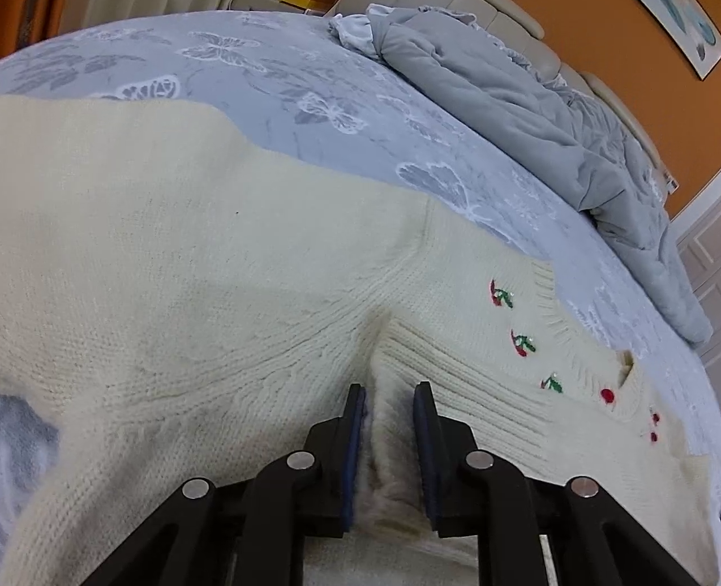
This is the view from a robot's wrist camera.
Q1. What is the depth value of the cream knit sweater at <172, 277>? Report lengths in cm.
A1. 10.3 cm.

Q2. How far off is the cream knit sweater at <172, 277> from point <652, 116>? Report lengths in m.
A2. 2.186 m.

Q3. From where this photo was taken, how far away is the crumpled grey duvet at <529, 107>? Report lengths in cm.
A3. 72.4 cm.

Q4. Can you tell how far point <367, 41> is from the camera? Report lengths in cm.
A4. 56.0 cm.

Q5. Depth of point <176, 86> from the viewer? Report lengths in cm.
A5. 19.2 cm.

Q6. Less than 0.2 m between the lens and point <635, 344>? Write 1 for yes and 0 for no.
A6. 0

